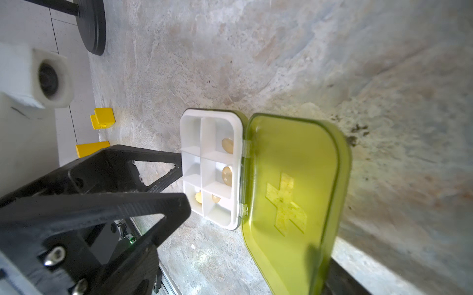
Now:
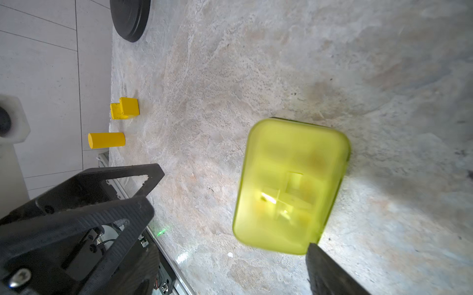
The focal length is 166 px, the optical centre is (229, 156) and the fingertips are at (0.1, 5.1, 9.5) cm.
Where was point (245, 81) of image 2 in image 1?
[175, 76]
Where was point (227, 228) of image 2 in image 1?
[186, 221]
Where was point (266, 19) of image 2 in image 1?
[178, 13]
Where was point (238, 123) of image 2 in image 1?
[177, 117]
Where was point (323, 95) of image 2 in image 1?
[228, 78]
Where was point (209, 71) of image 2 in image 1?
[151, 71]
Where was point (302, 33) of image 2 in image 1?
[204, 20]
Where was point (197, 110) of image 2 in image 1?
[149, 110]
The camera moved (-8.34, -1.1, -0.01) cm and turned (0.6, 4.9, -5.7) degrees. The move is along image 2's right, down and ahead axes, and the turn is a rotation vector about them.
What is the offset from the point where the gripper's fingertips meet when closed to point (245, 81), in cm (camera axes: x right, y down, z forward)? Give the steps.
In image 1: (175, 76)
Lens distortion: small
With the camera's turn undone = (175, 76) rotated by (-0.6, -4.9, 5.7) degrees = (168, 70)
Parallax in x = 168 − 245 = -77 px
Pixels from centre = 168 − 229 = -61 px
Depth = (focal length × move right − pixels from centre × move ahead) / parallax = (166 × (-8.34) − (-61) × (-0.01)) / (-77) = (-1384.44 − 0.61) / (-77) = -1385.05 / (-77) = 18.0 cm
Right of the camera ≈ 1.8 cm
Down from the camera ≈ -7.5 cm
Offset = (right, down, depth) − fingertips = (1.8, -7.5, 18.0) − (0.1, 5.1, 9.5) = (1.7, -12.6, 8.5) cm
Between the fingers? no
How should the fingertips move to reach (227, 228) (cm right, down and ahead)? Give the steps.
In image 1: (186, 221)
Lens distortion: small
With the camera's turn undone = (186, 221) rotated by (-0.6, -4.9, 5.7) degrees = (164, 219)
Parallax in x = 164 − 227 = -63 px
Pixels from centre = 164 − 229 = -65 px
Depth = (focal length × move right − pixels from centre × move ahead) / parallax = (166 × (-8.34) − (-65) × (-0.01)) / (-63) = (-1384.44 − 0.65) / (-63) = -1385.09 / (-63) = 22.0 cm
Right of the camera ≈ -0.2 cm
Down from the camera ≈ 8.9 cm
Offset = (right, down, depth) − fingertips = (-0.2, 8.9, 22.0) − (0.1, 5.1, 9.5) = (-0.3, 3.8, 12.5) cm
Between the fingers? no
